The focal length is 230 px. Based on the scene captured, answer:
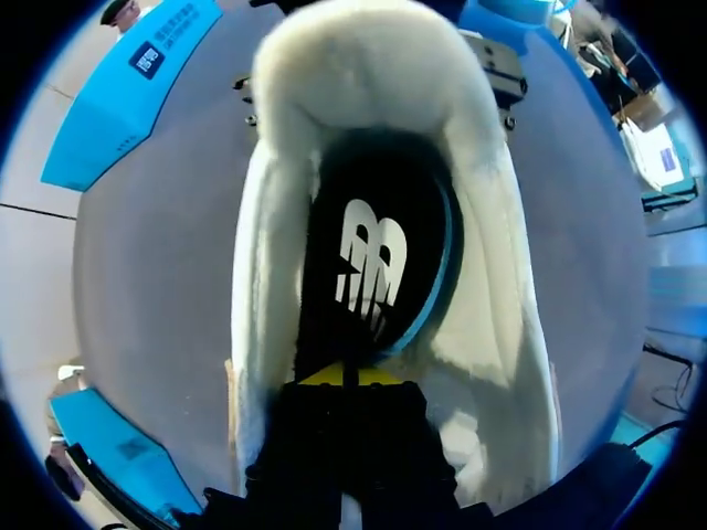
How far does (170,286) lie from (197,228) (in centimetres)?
5.9

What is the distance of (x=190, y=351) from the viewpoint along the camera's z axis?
0.508 feet

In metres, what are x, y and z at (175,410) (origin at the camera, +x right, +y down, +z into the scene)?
(-0.185, 0.146, 0.158)

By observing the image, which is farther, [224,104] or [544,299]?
[224,104]

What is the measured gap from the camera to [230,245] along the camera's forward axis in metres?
0.15

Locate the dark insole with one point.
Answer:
[377, 254]

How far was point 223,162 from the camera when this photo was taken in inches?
6.12

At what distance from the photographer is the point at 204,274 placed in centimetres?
15.4

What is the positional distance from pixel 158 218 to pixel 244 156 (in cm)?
11.0

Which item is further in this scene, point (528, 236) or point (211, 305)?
point (211, 305)

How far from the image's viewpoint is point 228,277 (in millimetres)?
151

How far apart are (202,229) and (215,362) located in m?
0.11

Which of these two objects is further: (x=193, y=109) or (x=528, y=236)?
(x=193, y=109)

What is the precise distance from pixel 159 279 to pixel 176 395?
116 millimetres

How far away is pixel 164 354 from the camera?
0.16m

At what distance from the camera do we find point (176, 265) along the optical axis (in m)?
0.16

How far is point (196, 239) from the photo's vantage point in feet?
0.51

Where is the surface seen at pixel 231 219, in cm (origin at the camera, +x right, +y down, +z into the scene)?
(-8.8, -3.8, 15.2)
